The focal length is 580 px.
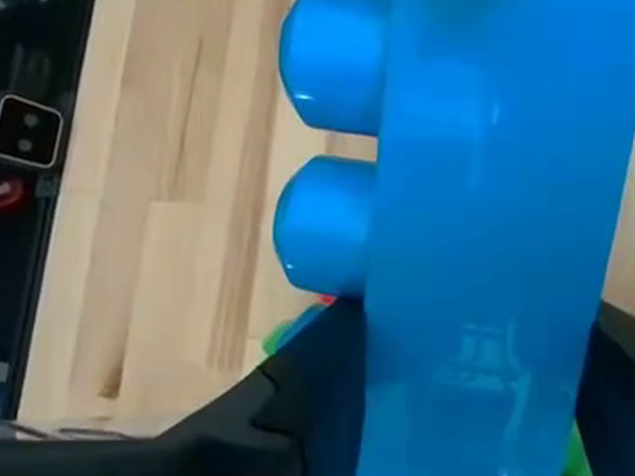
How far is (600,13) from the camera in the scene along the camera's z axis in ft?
0.239

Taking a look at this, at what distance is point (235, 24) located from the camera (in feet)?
1.295

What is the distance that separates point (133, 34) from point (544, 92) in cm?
42.1

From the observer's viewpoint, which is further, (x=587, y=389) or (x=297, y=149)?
(x=297, y=149)

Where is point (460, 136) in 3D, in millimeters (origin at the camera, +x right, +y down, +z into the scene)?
(21, -15, 83)

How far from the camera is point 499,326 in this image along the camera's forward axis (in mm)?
91

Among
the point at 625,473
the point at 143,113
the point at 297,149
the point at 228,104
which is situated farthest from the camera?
the point at 143,113

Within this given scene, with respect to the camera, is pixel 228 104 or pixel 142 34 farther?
pixel 142 34

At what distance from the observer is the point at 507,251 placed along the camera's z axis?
0.087 metres

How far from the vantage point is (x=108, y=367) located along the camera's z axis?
15.96 inches

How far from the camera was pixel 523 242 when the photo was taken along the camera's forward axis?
0.281 feet

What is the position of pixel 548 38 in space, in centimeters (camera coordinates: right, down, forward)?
(3.2, -2.8, 7.6)

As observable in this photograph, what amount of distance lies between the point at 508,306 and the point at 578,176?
2.3 cm

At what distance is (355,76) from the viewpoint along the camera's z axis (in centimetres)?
8.8

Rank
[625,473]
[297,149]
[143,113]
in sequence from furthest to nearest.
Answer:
[143,113]
[297,149]
[625,473]

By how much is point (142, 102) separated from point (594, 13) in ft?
1.292

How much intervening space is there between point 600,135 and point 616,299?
0.669 ft

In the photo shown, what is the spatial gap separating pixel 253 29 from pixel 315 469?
1.172ft

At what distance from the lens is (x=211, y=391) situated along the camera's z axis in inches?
14.18

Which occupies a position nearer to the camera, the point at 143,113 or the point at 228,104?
the point at 228,104

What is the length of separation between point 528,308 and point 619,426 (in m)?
0.022

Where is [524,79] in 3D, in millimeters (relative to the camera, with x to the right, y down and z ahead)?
(30, -23, 78)

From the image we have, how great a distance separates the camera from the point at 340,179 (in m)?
0.097
